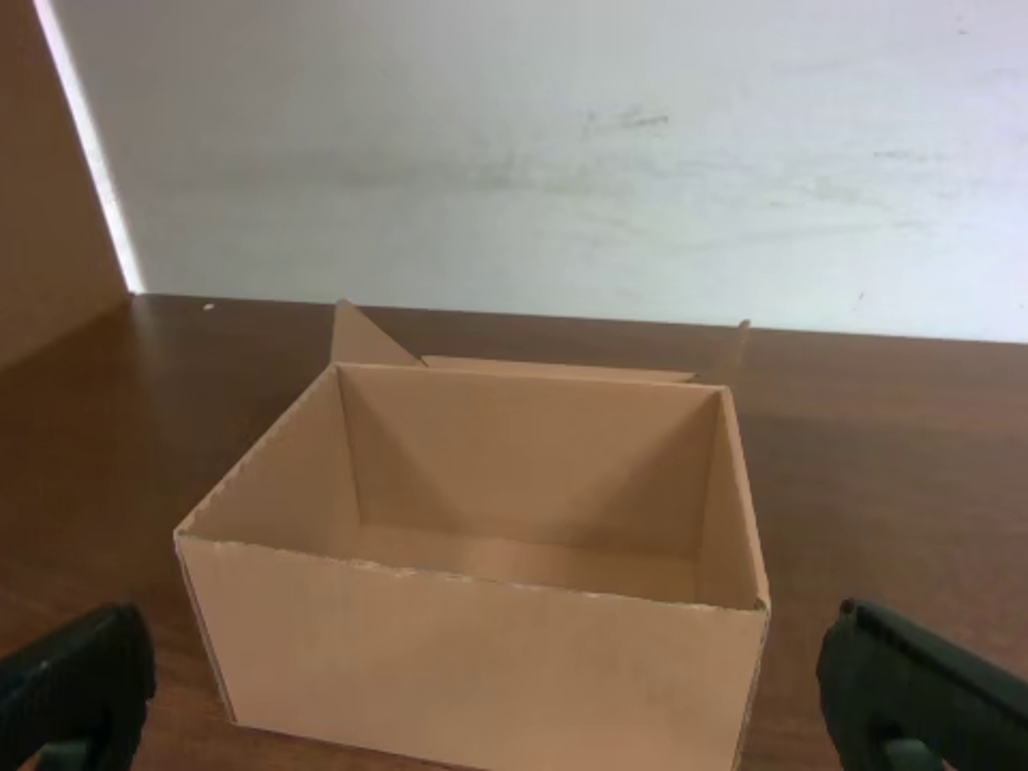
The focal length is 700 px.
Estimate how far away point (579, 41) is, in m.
0.54
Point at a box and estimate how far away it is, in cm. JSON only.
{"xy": [470, 557], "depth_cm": 36.6}
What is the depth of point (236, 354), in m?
0.60
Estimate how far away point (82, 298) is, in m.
0.69
